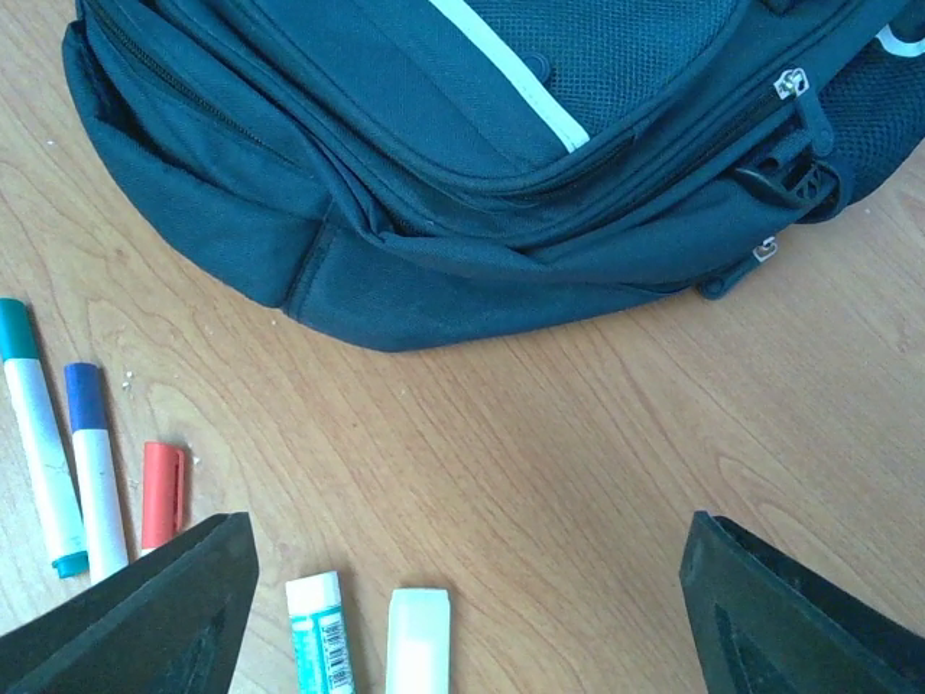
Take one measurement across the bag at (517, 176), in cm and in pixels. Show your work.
Actual size ≈ 33.3 cm
Opposite edges: (112, 176), (889, 176)
Apparent size = 889 - 112 = 777 px
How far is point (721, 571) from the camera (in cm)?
8.2
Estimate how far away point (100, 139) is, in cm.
22.3
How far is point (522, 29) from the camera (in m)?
0.22
